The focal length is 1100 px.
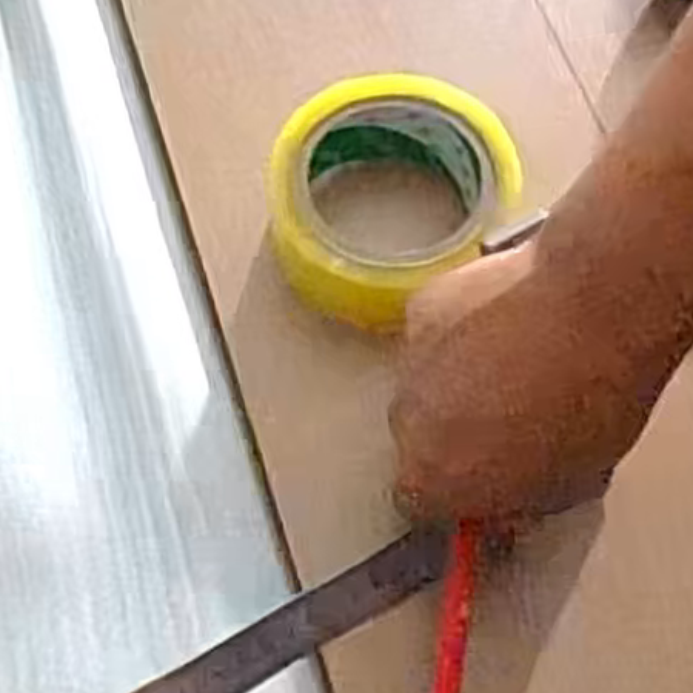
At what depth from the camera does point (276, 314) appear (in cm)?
49.3

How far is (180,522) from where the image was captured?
462 mm

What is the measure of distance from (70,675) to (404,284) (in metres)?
0.209

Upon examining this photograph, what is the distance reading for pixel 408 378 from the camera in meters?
0.384

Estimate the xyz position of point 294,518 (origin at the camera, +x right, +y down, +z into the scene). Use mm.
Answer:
(-23, 75, 476)

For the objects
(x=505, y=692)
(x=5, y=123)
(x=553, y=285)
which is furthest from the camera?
(x=5, y=123)

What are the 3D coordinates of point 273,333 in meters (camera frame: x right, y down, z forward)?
(-0.033, -0.006, 0.492)

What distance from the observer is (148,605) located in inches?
17.61

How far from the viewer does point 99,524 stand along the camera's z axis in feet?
1.528

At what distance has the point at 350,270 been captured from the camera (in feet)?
1.500

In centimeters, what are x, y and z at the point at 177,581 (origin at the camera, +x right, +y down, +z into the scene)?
(-7.0, 9.8, 45.0)

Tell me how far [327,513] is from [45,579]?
0.407 ft

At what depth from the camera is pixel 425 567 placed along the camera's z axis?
0.430 metres

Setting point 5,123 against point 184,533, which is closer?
point 184,533

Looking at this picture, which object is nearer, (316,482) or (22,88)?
(316,482)

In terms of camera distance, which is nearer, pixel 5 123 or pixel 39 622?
pixel 39 622

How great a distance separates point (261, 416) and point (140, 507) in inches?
2.59

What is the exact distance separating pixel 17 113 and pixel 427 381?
27.8 cm

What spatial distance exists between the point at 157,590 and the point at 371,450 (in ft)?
0.366

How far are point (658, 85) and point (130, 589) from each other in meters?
0.282

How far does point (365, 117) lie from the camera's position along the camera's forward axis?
0.493m

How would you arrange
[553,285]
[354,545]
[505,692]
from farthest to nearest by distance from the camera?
[354,545], [505,692], [553,285]

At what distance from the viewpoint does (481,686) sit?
430mm
